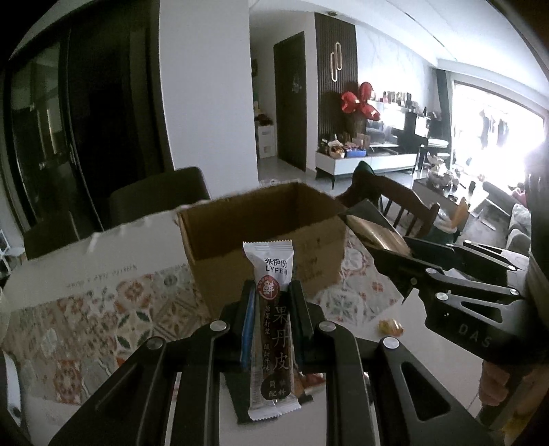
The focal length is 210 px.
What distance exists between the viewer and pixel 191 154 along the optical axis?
126.8 centimetres

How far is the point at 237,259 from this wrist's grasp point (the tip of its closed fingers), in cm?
11.4

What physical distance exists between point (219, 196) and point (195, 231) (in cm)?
123.3

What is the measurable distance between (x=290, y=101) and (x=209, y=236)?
313.9cm

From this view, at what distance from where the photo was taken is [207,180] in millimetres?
1418

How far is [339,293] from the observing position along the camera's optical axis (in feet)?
1.183

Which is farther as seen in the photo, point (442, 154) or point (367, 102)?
point (442, 154)

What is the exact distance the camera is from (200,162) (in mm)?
1325

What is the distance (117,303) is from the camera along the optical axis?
0.339 m

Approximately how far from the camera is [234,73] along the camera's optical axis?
42.34 inches

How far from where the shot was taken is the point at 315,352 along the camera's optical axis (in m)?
0.069

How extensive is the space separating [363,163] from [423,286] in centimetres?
73.3

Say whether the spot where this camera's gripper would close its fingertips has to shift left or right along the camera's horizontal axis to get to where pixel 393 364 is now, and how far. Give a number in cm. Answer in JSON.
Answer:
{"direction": "right", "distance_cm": 4.1}

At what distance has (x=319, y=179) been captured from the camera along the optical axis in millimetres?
2666

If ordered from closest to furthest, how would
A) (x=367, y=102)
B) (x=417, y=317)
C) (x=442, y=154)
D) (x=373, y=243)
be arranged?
(x=373, y=243), (x=417, y=317), (x=367, y=102), (x=442, y=154)

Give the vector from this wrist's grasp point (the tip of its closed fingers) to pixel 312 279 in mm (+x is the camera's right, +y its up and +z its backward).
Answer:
(65, -39, -200)

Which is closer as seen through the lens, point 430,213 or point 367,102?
point 430,213

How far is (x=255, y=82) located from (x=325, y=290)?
433.2 cm

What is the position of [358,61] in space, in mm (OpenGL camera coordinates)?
(1161, 2317, -1961)

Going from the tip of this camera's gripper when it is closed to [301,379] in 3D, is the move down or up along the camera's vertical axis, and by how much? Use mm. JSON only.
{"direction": "down", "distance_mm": 159}

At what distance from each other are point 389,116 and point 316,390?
11.819 feet

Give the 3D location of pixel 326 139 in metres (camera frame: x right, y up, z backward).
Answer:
(0.706, 1.204, -2.470)

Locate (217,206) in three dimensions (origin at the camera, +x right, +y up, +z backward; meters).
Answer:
(-0.092, 0.045, -0.347)

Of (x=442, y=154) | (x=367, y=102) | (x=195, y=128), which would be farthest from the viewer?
(x=442, y=154)

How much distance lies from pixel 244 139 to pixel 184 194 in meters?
0.874

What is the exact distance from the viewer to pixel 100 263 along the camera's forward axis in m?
0.437

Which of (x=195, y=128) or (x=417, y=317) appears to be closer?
(x=417, y=317)
